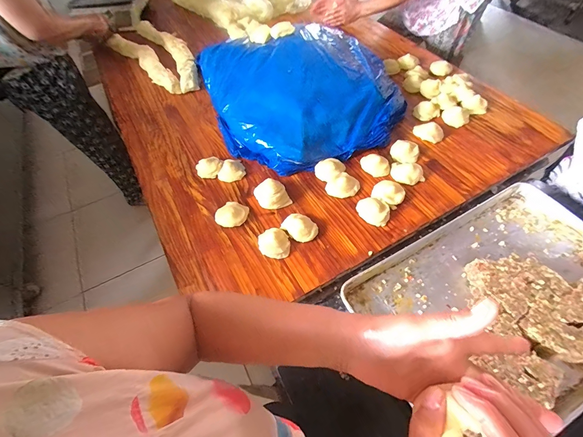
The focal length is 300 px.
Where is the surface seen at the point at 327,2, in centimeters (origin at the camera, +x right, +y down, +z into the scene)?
(17.7, -106.9, 145.7)

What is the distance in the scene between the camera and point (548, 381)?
21.06 inches

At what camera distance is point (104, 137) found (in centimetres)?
141.9

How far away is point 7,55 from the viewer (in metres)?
1.00

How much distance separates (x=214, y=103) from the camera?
1.03 metres

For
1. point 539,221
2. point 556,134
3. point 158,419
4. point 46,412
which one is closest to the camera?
point 46,412

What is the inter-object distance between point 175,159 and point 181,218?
253 mm

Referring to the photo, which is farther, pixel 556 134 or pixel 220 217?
pixel 556 134

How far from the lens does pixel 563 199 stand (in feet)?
2.72

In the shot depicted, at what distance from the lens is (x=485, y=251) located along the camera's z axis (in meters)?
0.73

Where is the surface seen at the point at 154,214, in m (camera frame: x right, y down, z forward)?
(-0.387, -0.012, 0.833)

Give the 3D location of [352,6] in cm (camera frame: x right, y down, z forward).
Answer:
(28.1, -98.4, 136.6)

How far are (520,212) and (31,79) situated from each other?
5.304 feet

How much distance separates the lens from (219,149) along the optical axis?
1036 mm

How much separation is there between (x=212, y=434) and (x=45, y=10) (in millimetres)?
1398

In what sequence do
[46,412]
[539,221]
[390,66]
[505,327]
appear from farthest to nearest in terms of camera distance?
[390,66] → [539,221] → [505,327] → [46,412]

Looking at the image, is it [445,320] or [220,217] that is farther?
[220,217]

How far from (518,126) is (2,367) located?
1221 millimetres

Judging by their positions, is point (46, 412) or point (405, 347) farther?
point (405, 347)

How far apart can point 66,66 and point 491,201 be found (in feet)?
5.33

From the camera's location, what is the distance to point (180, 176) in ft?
2.92

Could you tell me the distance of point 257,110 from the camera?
915mm

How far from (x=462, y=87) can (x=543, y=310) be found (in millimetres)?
754
